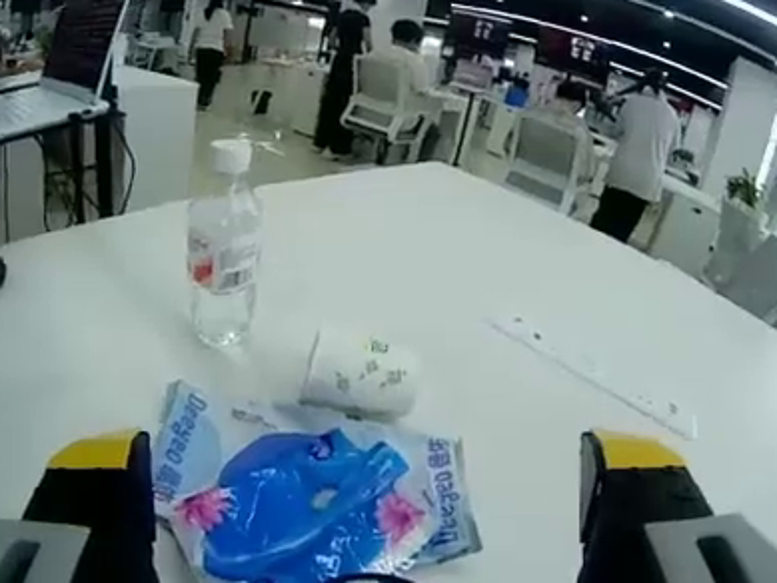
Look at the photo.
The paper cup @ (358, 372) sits 29.3 centimetres from the camera.
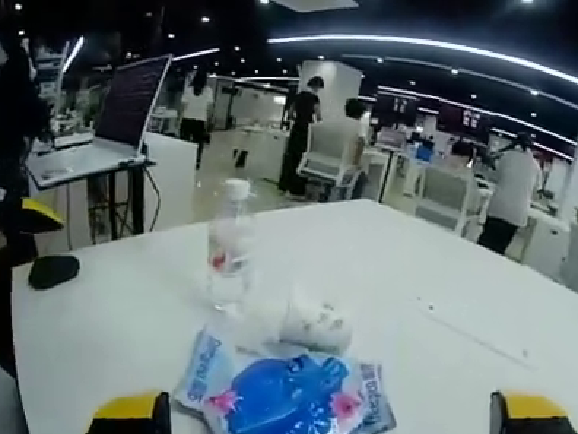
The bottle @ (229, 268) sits 37.8 centimetres from the camera.
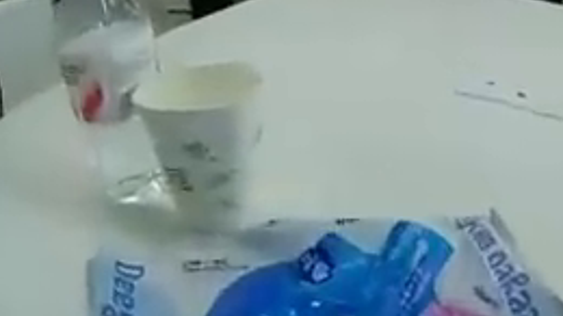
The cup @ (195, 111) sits 21.5 centimetres from the camera.
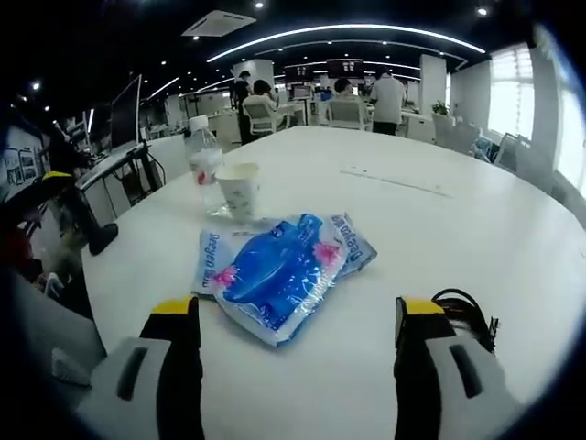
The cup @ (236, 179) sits 26.0 centimetres from the camera.
